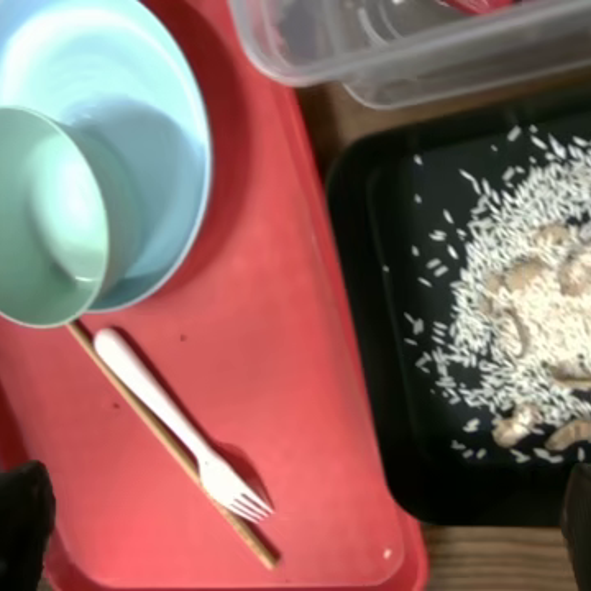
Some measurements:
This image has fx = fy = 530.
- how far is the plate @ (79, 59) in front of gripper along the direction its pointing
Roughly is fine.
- Looks like 26 cm.
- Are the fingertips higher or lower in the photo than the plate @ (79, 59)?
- In the photo, the fingertips appear lower than the plate @ (79, 59).
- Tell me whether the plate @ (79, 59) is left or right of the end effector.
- Easy: left.
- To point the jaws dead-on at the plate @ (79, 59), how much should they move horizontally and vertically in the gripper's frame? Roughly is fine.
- It's 13 cm to the left and 7 cm up.
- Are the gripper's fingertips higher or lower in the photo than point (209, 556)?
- In the photo, the gripper's fingertips appear higher than point (209, 556).
